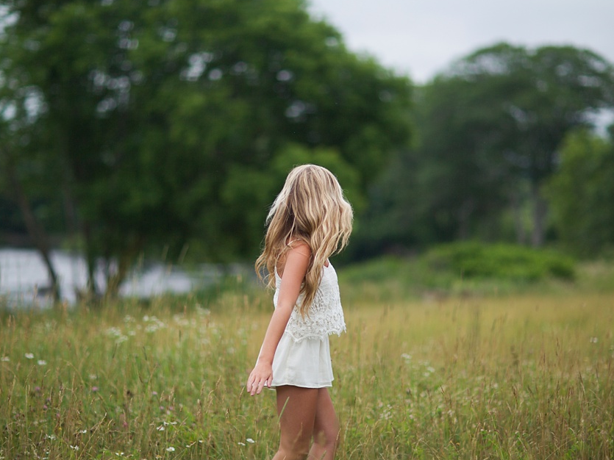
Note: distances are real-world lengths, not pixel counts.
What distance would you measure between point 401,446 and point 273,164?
37.5 feet

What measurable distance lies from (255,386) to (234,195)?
11926 millimetres

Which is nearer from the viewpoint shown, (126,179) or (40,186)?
(126,179)

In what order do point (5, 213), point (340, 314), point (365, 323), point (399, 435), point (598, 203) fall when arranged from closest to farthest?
point (340, 314) → point (399, 435) → point (365, 323) → point (598, 203) → point (5, 213)

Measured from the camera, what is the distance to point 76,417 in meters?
3.37

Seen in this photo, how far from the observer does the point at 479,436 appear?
328 cm

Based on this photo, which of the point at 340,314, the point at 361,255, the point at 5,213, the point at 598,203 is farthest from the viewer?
the point at 361,255

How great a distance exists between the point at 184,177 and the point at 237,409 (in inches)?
530

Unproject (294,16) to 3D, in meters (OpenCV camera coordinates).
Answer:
(-0.35, -6.03, 15.95)

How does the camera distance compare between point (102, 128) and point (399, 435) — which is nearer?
point (399, 435)

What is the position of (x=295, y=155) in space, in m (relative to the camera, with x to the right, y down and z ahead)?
(-0.28, -1.88, 14.24)

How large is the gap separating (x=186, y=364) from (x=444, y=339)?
2241 millimetres

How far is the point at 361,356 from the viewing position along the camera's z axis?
4.32 metres

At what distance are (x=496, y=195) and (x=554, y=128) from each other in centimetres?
566

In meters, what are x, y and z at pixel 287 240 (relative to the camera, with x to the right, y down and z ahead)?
(-0.09, 0.05, 2.67)

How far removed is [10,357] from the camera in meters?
4.15

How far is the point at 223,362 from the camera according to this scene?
4.25 metres

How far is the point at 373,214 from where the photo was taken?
146 feet

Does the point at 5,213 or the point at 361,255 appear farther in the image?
the point at 361,255

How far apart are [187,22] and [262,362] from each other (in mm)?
14260

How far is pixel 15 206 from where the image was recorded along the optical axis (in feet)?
102

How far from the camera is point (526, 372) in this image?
3958mm

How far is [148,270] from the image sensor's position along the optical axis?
16467mm
